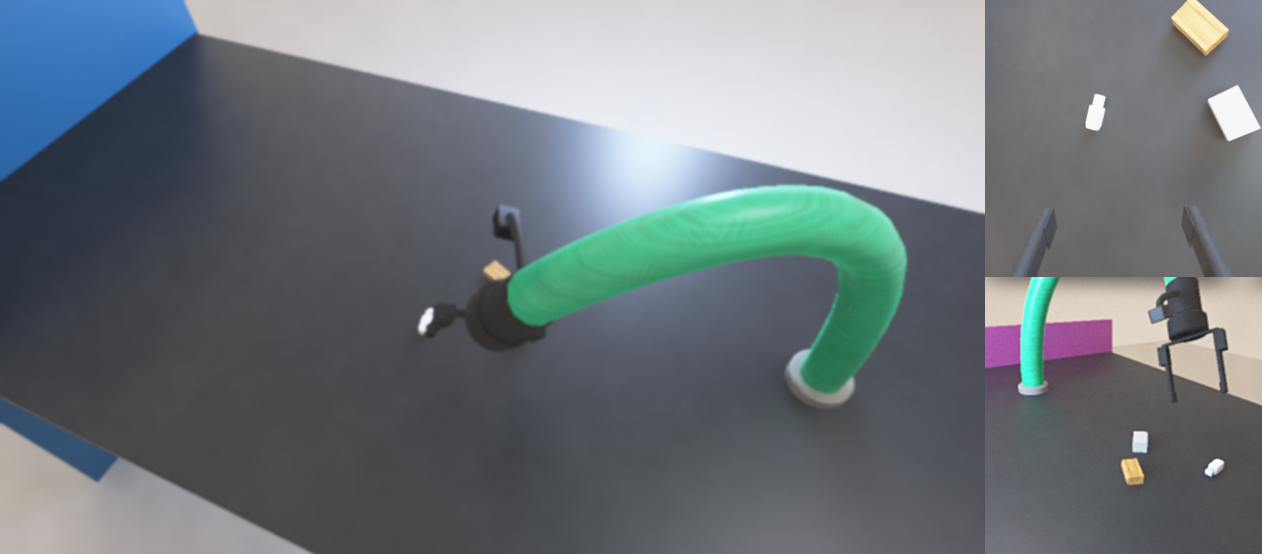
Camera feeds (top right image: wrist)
- sensor-to-point (1082,74) distance (mm): 288
- distance point (1156,8) to point (1082,74) (mm): 123
- depth of the plug at (1095,113) (mm): 265
- the block at (1233,113) camera depth (mm): 203
- farther object (point (1007,268) | point (1133,142)): point (1007,268)
- viewer distance to point (1073,82) (mm): 294
